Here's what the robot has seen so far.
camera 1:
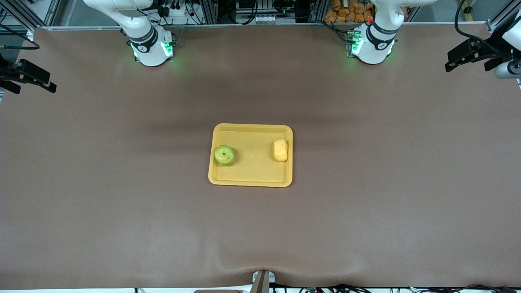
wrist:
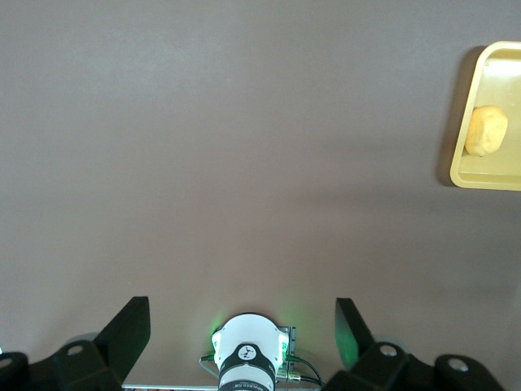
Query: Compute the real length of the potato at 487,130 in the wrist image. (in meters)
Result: That's around 0.092m.
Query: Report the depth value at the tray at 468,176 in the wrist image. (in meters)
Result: The camera is 0.631m from the tray at 468,176 in the wrist image.
